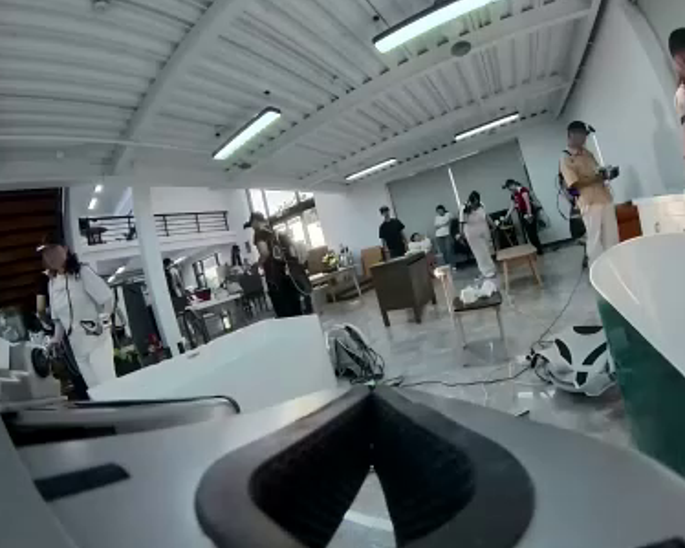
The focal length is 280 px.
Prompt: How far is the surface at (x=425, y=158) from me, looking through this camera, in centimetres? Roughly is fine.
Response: about 456 cm

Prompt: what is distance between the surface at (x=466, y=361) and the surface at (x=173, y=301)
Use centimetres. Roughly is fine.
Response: about 386 cm

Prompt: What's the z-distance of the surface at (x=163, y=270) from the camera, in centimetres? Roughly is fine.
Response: about 358 cm

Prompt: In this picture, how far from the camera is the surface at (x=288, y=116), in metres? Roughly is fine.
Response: about 3.31 m

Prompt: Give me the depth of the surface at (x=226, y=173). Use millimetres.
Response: about 4348 mm

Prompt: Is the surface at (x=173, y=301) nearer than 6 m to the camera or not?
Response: yes

